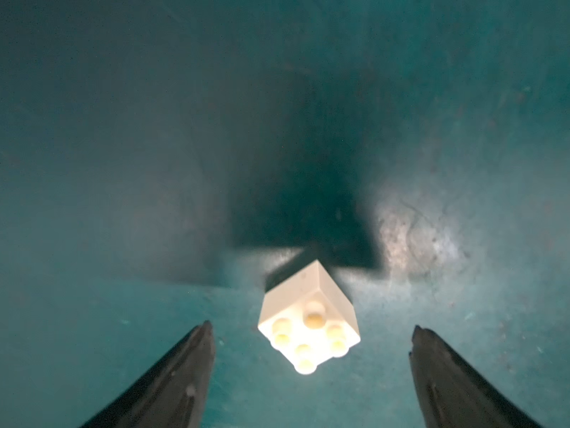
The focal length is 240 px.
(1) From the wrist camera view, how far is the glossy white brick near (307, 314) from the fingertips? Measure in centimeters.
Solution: 1.2cm from the fingertips.
